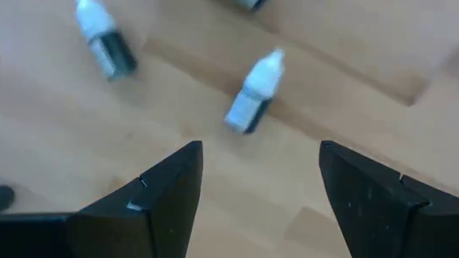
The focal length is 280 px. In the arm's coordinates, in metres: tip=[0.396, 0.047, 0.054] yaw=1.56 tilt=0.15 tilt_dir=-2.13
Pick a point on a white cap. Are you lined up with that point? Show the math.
White cap: at (264, 78)
Where the gripper would land: (272, 112)
Gap right in the image ≈ -0.005 m
Gap up in the image ≈ 0.023 m
Image right, in the arm's axes = (cos(yaw), sin(yaw)) = (cos(1.56), sin(1.56)) = (0.011, 1.000)
Image up, in the arm's axes = (-sin(yaw), cos(yaw)) = (-1.000, 0.011)
Move = gap right × image right + gap up × image up = -0.005 × (0.011, 1.000) + 0.023 × (-1.000, 0.011) = (-0.023, -0.005) m
Target = tip + move = (0.396, 0.047) + (-0.023, -0.005) = (0.373, 0.042) m
Length of the move = √((-0.023)² + (-0.005)²) = 0.024 m
Lined up (within 0.02 m)? 0.024 ≥ 0.02, so no
